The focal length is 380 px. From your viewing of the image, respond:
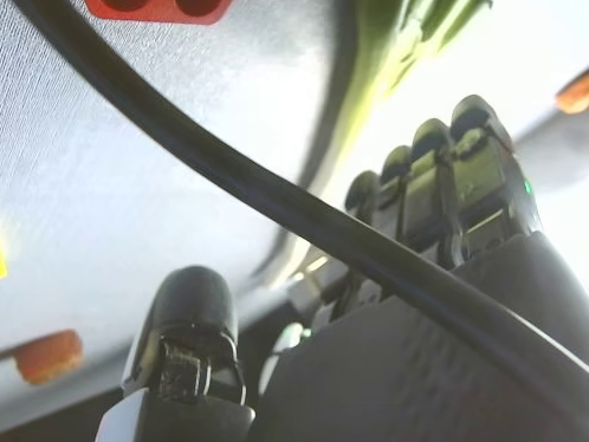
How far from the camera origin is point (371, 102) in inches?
7.00

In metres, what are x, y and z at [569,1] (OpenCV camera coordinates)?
(0.172, -0.139, 0.219)

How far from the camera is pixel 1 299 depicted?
238mm

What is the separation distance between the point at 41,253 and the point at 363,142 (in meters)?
0.177

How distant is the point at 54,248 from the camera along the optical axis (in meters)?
0.214

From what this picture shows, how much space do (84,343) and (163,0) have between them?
37.4 centimetres

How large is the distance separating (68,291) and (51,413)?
1.794 ft

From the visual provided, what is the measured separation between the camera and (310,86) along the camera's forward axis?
183 mm

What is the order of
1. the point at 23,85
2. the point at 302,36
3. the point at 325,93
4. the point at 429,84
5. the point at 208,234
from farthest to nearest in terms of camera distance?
the point at 208,234 → the point at 429,84 → the point at 325,93 → the point at 302,36 → the point at 23,85

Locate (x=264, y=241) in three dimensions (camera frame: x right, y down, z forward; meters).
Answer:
(-0.028, 0.019, 0.366)

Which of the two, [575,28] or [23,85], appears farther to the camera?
[575,28]

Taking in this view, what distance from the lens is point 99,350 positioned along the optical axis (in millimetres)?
450

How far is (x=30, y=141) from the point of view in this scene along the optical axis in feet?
0.472

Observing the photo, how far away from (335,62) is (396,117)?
9.7 centimetres

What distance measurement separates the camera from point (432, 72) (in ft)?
0.729

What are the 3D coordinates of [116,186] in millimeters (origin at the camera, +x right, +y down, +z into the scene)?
(-81, -16, 189)

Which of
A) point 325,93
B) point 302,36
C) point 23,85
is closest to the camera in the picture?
point 23,85

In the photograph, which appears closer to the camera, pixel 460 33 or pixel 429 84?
pixel 460 33

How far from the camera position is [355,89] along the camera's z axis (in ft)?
0.586

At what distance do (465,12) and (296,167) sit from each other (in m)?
0.133

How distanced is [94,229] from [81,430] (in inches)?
25.88

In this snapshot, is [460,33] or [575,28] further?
[575,28]

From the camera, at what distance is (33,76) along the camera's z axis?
0.122 m
